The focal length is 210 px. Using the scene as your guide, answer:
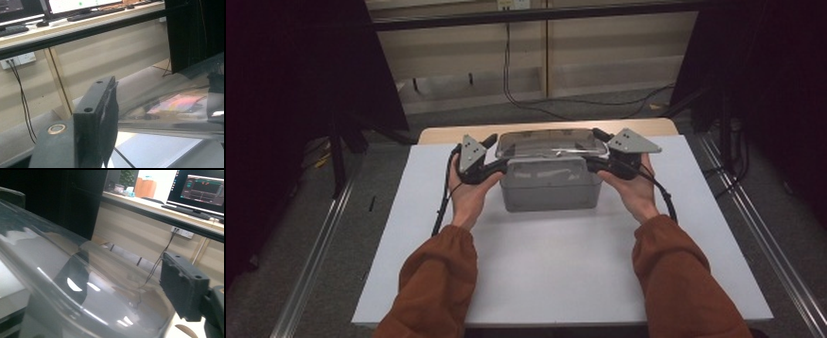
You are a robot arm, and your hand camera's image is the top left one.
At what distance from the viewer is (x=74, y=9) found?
5.214 feet

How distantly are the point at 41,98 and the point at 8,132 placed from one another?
627 millimetres

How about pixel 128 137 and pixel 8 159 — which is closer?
pixel 128 137

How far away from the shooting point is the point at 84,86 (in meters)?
1.493

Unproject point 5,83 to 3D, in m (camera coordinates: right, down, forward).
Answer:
(-0.576, -0.004, 1.214)

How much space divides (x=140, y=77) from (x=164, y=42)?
497 mm

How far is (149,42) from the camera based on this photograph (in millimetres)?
1617

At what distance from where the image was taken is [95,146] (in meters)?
0.077

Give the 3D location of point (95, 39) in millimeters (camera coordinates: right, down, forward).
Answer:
(-104, -307, 1421)

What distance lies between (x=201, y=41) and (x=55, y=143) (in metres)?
1.412

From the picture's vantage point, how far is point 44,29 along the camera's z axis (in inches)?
49.82

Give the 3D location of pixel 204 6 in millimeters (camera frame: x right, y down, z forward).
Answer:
(579, -490, 1198)

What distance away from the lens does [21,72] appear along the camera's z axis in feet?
4.051

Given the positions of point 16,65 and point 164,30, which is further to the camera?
point 164,30

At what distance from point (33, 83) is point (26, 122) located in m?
0.245

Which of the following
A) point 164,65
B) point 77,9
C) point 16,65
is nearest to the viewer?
point 16,65

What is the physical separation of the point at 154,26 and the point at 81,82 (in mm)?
714

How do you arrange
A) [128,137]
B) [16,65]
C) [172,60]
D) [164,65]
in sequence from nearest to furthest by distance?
1. [128,137]
2. [16,65]
3. [172,60]
4. [164,65]

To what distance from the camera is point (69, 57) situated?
1.381 metres

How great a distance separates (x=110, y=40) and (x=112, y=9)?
297mm

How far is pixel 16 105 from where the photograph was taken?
1.273 meters

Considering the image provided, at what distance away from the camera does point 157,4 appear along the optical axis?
1541 mm
